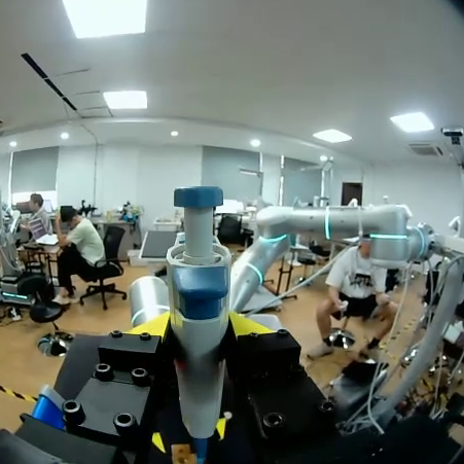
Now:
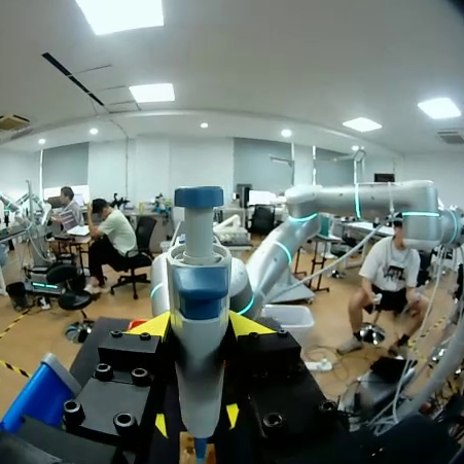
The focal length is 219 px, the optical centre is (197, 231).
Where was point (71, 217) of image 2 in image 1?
[40, 225]
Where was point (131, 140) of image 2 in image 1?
[100, 146]
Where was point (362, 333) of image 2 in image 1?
[332, 339]
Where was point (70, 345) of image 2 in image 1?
[44, 357]
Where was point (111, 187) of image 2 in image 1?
[79, 194]
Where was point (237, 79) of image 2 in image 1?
[211, 90]
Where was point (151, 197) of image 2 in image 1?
[119, 204]
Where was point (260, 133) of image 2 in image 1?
[230, 142]
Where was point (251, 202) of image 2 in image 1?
[218, 210]
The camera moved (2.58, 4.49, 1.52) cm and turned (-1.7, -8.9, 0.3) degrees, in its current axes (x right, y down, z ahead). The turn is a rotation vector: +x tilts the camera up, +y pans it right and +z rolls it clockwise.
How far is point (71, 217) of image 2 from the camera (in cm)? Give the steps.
In image 1: (40, 225)
Lens distortion: too large to triangulate
Estimated depth ≈ 241.8 cm
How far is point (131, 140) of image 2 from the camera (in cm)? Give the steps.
In image 1: (100, 146)
Lens distortion: too large to triangulate
Estimated depth ≈ 497.8 cm
